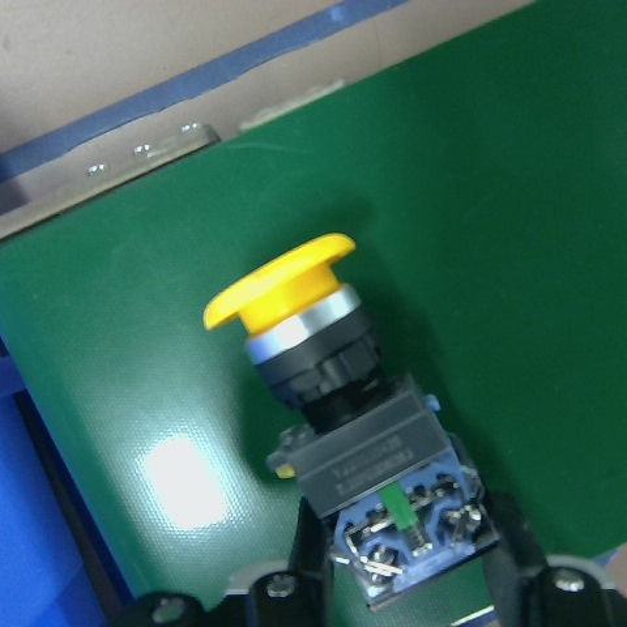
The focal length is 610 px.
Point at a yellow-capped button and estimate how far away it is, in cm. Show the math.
Position in the image: (293, 281)
Edge pixels: (267, 263), (295, 313)
Size in the image = sqrt((295 - 267)^2 + (313 - 263)^2) = 57 px
True size ≈ 1.3 cm
Distance = focal length * true size / size in the image = 610 * 1.3 / 57 = 13.9 cm
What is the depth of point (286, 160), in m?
0.173
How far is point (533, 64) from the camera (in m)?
0.174
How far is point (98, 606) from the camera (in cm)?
19.9
